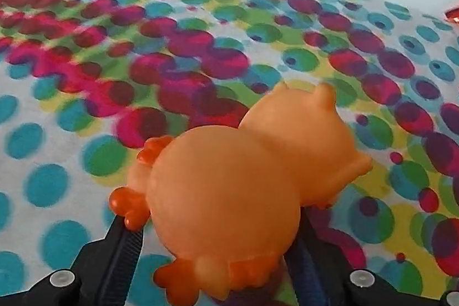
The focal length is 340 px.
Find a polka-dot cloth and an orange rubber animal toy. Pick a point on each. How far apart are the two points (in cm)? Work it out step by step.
Polka-dot cloth: pixel (19, 90), depth ≈ 19.4 cm
Orange rubber animal toy: pixel (226, 195), depth ≈ 8.4 cm
Difference across the image ≈ 13.3 cm
Depth difference = 19.4 − 8.4 = 11.0 cm
Straight-line distance = √(difference across the image² + depth difference²) = √(13.3² + 11.0²) = 17.3 cm
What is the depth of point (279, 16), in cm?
24.6
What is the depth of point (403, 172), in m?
0.159
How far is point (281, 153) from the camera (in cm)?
9.5
